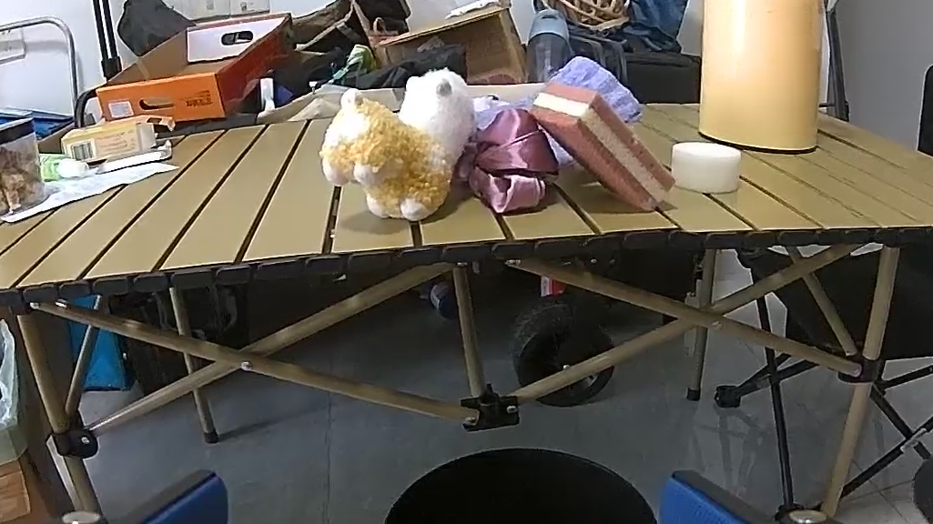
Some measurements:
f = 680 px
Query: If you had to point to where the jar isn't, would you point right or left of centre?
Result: right
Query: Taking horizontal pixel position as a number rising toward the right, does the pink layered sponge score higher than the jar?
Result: yes
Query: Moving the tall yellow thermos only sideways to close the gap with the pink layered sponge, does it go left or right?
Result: left
